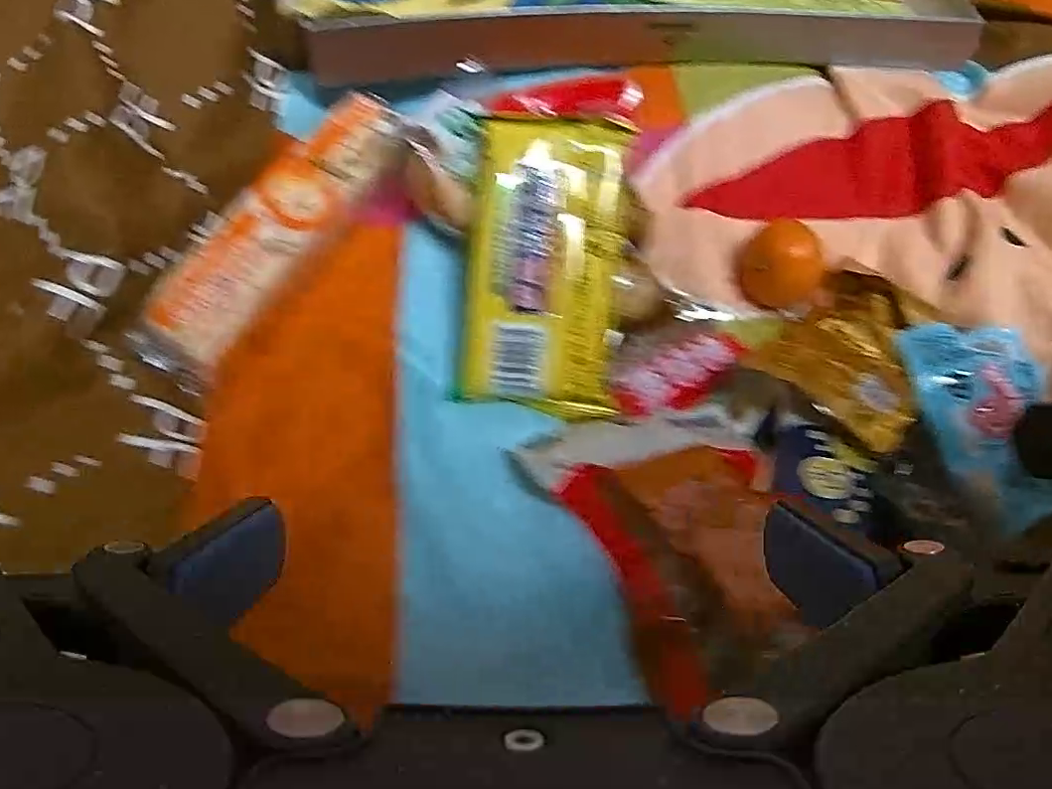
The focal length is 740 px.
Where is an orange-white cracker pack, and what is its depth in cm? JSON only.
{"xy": [308, 194], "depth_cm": 25.6}
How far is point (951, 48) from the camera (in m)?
0.327
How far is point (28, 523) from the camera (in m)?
0.172
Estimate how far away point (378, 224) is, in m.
0.288
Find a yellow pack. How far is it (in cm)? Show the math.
Location: (545, 247)
Opposite edges: (536, 405), (555, 119)
Size in the image = √((555 − 536)² + (405 − 119)²) = 287 px
Real size ≈ 10.0 cm
Depth = focal length × real size ÷ size in the image = 740 × 10.0 ÷ 287 = 25.8 cm
